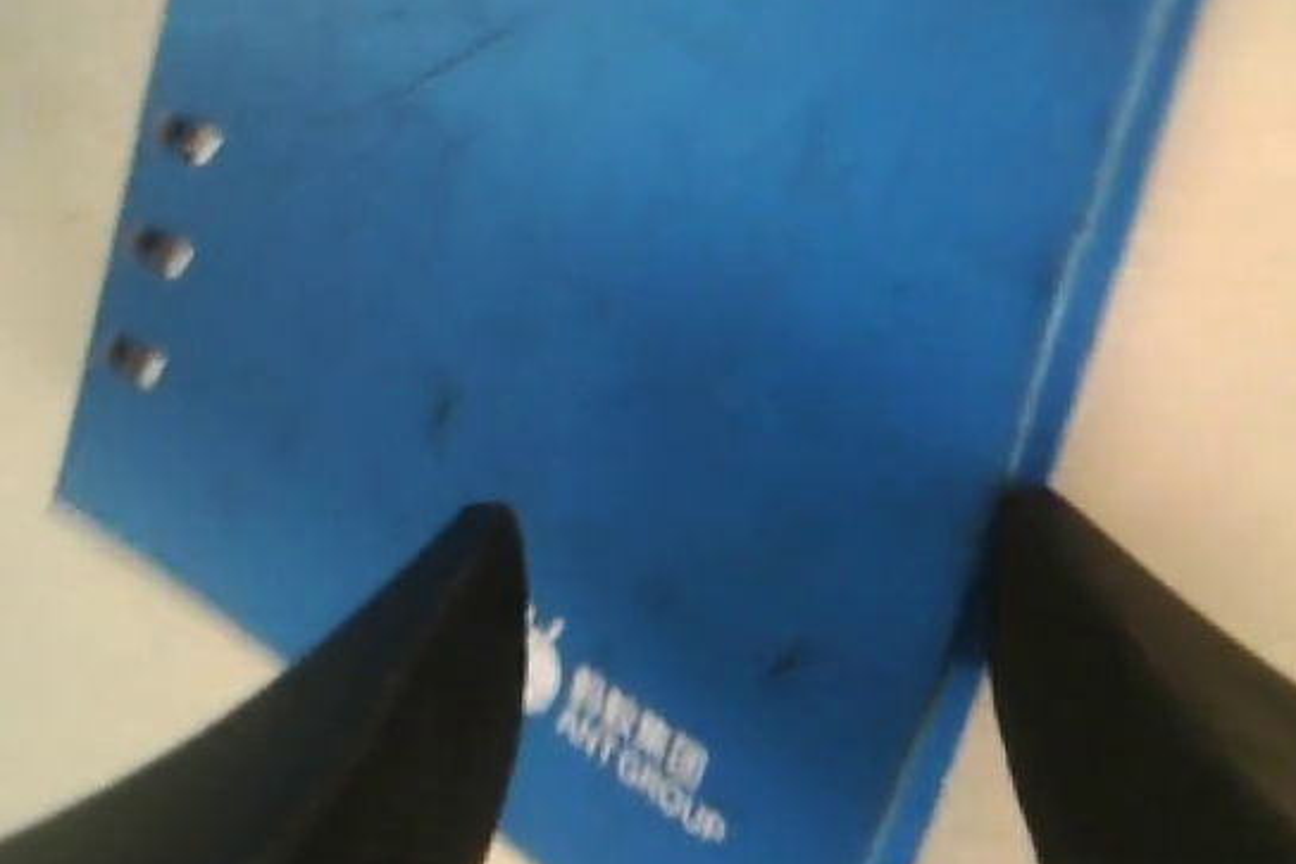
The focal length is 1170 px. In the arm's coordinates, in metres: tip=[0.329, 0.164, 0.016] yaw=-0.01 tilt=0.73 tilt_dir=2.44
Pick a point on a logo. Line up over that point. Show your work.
Logo: pixel (625, 750)
Spot straight below the gripper: (778, 574)
Error right in the image: about -0.019 m
Error up in the image: about -0.021 m
Image right, in the arm's axes = (cos(yaw), sin(yaw)) = (cos(-0.01), sin(-0.01)) = (1.000, -0.010)
Image up, in the arm's axes = (-sin(yaw), cos(yaw)) = (0.010, 1.000)
Move = error right * image right + error up * image up = -0.019 * (1.000, -0.010) + (-0.021) * (0.010, 1.000) = (-0.019, -0.021) m
New position = tip + move = (0.329, 0.164) + (-0.019, -0.021) = (0.310, 0.143) m
Distance to move = sqrt((-0.019)^2 + (-0.021)^2) = 0.028 m
Already lined up (within 0.02 m)? 0.028 >= 0.02, so no
